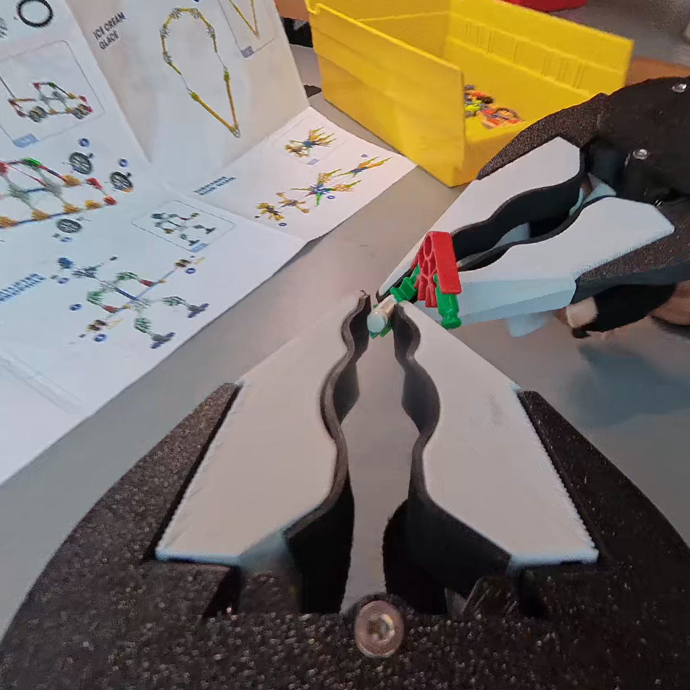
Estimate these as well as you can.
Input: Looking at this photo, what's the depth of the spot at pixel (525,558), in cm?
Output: approx. 6 cm
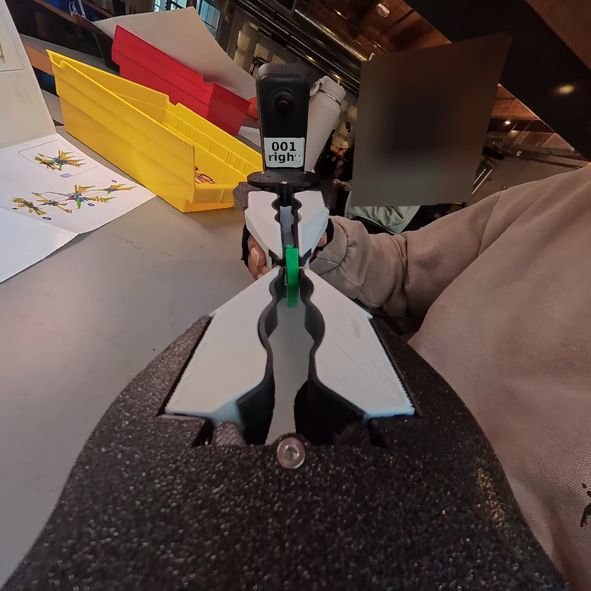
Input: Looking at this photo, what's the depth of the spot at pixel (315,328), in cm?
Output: approx. 10 cm
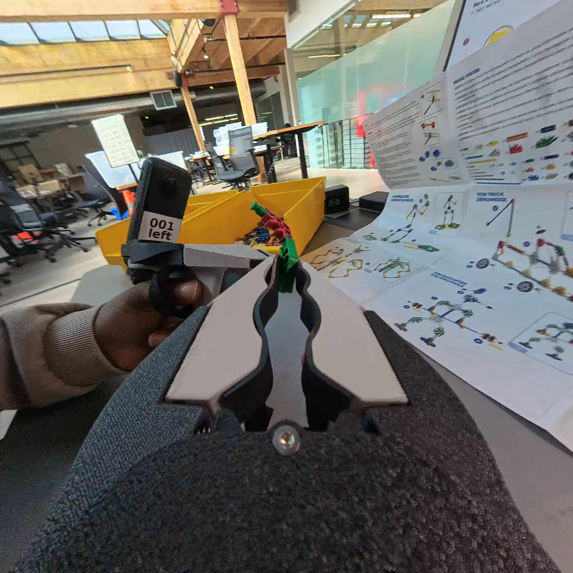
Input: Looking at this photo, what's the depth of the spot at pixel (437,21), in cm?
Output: approx. 296 cm
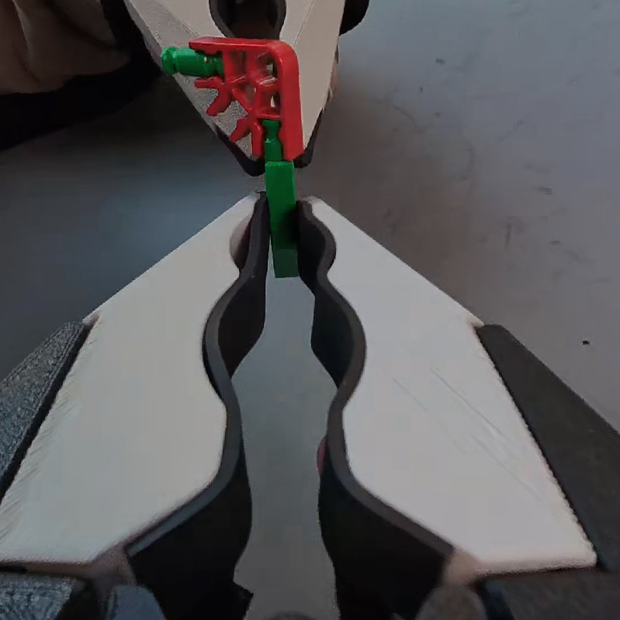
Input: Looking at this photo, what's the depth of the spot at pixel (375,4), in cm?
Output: approx. 29 cm
